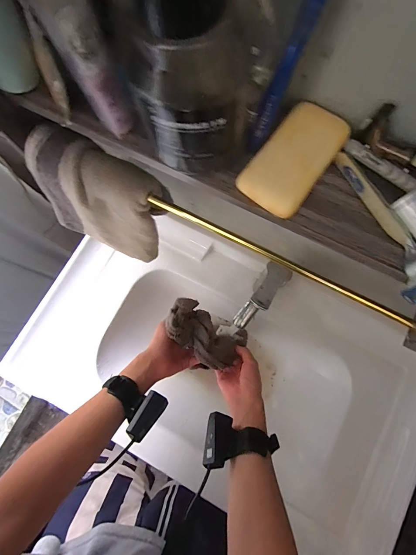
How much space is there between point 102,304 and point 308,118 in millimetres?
568

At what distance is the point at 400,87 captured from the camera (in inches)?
8.86

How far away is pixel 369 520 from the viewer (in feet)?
1.76

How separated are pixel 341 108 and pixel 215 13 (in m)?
0.14

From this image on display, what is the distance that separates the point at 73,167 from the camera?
1.123 feet

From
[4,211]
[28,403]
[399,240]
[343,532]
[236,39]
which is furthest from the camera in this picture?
[28,403]

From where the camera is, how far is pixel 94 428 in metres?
0.40

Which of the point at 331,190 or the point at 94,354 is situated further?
the point at 94,354

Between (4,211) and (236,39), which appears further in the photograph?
(4,211)

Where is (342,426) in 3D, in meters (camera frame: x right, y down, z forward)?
(0.275, 0.305, 0.598)

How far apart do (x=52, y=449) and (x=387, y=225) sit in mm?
439

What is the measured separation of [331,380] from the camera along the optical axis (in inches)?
23.89

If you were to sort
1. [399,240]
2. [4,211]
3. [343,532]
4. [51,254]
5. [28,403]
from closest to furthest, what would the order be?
1. [399,240]
2. [343,532]
3. [4,211]
4. [51,254]
5. [28,403]

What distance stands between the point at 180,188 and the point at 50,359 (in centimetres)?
45.7

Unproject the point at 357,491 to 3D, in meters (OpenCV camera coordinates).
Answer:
(0.287, 0.410, 0.563)

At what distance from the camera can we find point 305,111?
23.4 cm

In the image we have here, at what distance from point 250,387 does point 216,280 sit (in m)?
0.28

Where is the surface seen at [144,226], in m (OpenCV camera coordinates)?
(-0.088, -0.070, 0.403)

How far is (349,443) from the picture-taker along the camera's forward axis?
591mm

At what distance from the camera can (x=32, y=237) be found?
2.841 ft

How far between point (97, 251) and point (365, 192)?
0.58 metres

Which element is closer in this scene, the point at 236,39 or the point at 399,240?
the point at 236,39

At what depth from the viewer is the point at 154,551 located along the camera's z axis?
1.363 feet
